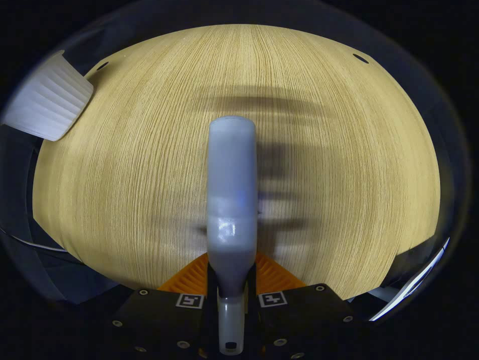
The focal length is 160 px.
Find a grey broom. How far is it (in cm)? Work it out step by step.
Pixel: (231, 199)
Endpoints: (206, 235), (256, 236)
Span in pixels = √((256 - 206)² + (236 - 235)²) = 50 px
Actual span ≈ 3.3 cm
Distance from the camera = focal length · actual span / span in pixels = 160 · 3.3 / 50 = 10.6 cm
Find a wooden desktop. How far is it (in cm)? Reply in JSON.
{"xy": [130, 173], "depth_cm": 16.6}
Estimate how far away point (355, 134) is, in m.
0.138
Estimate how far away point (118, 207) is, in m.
0.163
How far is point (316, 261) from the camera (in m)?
0.129
